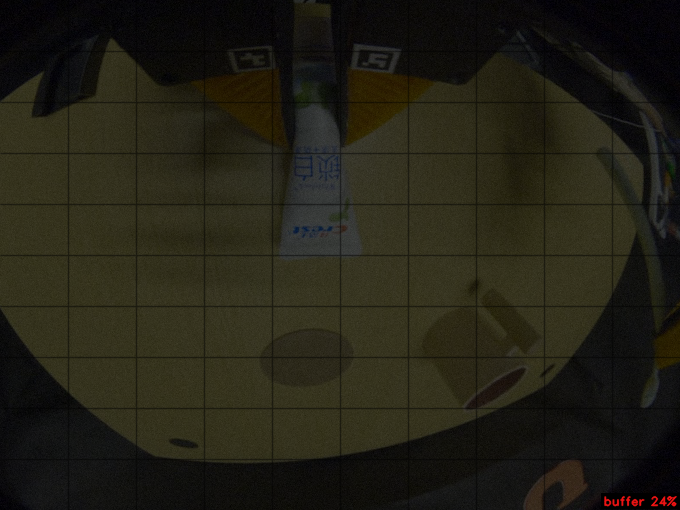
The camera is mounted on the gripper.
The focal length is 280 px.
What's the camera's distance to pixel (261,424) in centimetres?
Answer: ~30.3 cm
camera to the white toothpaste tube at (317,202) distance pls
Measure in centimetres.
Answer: ~14.3 cm
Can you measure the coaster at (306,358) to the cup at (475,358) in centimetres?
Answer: ~16.0 cm
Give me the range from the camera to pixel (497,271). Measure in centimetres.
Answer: ~25.4 cm
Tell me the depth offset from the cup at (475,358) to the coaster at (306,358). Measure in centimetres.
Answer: ~4.0 cm
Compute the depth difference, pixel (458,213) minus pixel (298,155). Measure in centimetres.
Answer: ~7.8 cm
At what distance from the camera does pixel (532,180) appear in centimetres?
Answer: ~21.3 cm
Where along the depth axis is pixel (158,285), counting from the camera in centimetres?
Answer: ~17.8 cm
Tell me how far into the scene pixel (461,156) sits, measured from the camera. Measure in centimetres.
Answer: ~18.6 cm
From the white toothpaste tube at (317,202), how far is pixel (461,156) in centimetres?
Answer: ~12.7 cm
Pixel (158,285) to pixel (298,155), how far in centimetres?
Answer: ~15.2 cm
